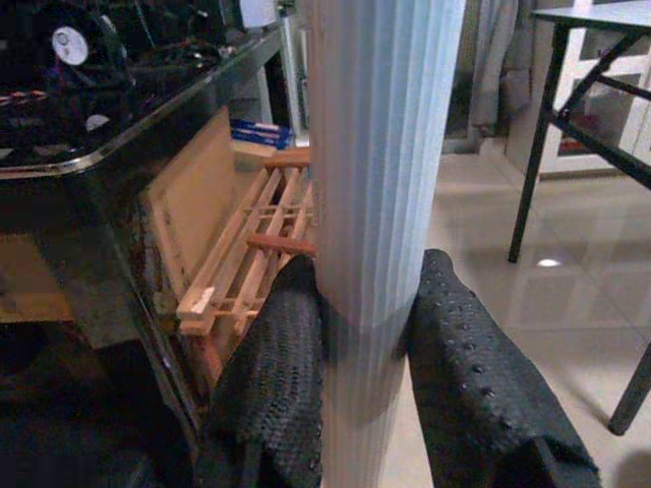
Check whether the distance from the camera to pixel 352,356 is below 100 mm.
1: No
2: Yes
2
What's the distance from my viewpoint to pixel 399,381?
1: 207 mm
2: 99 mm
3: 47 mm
2
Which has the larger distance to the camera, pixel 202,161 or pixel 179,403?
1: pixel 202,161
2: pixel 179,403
1
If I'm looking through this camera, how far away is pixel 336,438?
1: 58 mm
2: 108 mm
2
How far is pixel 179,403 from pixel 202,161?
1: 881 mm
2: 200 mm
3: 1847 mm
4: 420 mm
4
